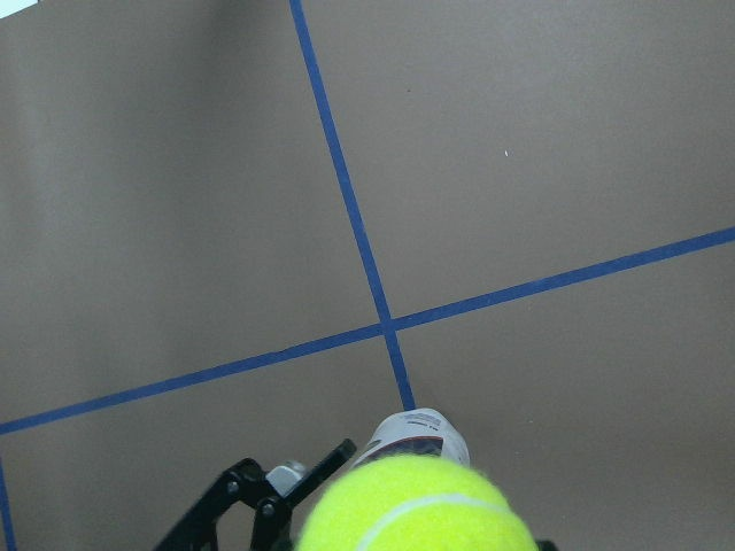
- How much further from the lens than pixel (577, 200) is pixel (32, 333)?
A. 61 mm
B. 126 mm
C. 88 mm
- C.
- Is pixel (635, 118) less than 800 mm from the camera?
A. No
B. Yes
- B.
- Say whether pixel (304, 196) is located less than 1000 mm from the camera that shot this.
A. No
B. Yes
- B.
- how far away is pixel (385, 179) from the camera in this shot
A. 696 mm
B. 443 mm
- B.
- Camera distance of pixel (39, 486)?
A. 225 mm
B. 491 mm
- B.
